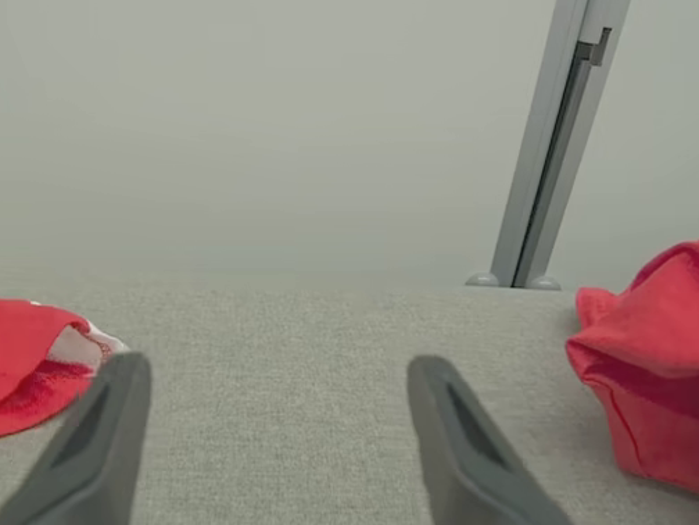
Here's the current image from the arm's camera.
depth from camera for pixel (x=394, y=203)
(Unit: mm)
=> Approximately 738mm.
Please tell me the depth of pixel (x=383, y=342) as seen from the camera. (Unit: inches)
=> Approximately 14.7in.
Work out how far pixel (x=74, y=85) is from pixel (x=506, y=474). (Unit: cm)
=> Approximately 67.7cm.
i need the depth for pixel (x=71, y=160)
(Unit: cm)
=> Approximately 69.0cm.
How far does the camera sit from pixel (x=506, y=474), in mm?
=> Approximately 80mm.
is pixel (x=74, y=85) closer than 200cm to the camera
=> Yep.
